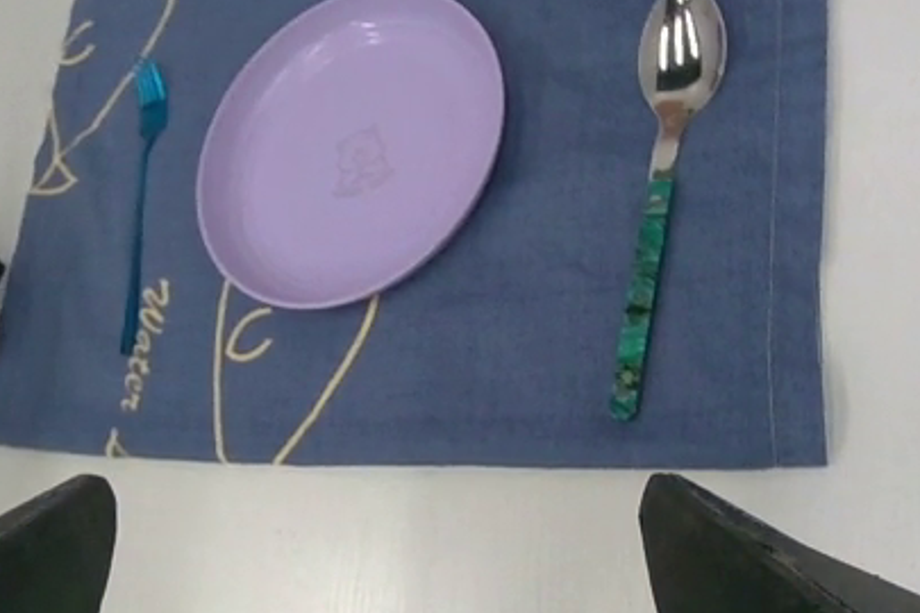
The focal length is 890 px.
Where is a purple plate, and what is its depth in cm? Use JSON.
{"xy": [348, 148], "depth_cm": 52.3}
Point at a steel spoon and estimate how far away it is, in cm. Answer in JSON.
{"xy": [682, 39], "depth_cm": 41.5}
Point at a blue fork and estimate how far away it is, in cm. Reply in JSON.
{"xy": [153, 101], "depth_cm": 62.2}
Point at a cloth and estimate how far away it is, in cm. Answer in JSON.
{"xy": [475, 364], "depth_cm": 45.0}
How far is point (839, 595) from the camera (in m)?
0.093
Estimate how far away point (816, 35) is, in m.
0.408
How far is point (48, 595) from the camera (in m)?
0.121
